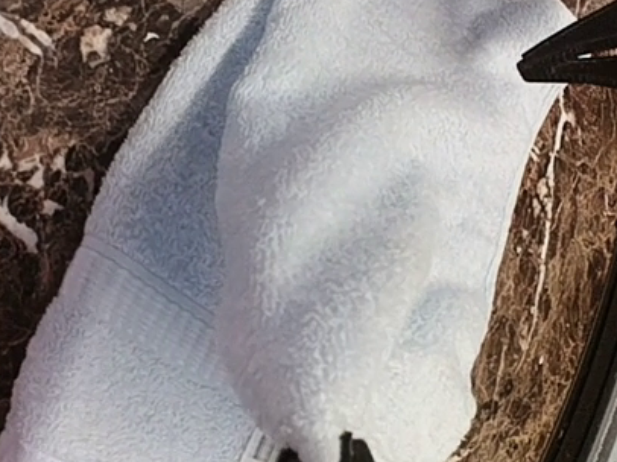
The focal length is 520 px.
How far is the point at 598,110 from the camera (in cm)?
33.8

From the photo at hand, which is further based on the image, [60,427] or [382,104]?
[382,104]

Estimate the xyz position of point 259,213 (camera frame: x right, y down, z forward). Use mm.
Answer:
(-14, -5, 149)

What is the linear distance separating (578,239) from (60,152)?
304 millimetres

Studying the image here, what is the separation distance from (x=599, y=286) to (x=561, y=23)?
7.05 inches

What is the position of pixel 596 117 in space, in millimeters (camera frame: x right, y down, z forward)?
(212, -80, 336)

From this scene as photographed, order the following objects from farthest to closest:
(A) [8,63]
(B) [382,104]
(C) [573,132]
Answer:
1. (C) [573,132]
2. (B) [382,104]
3. (A) [8,63]

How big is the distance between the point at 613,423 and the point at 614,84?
0.842 feet

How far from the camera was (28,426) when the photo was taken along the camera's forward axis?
133mm

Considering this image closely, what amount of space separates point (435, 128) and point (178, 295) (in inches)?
5.08

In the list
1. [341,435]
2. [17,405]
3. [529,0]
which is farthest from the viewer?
[529,0]

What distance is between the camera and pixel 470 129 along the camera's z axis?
236 millimetres

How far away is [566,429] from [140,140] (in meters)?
0.309

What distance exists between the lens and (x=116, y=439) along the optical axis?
154 mm

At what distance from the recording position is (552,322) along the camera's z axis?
293 millimetres

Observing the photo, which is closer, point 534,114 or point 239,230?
point 239,230

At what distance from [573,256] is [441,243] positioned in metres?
0.142

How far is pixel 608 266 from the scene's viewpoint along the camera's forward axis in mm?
331

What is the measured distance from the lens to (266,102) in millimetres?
183

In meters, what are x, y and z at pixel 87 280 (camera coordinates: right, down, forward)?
(-0.070, 0.016, 0.154)

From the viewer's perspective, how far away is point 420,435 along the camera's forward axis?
0.171 meters

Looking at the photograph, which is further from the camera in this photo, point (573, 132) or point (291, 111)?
point (573, 132)

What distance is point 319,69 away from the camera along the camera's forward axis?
0.197m
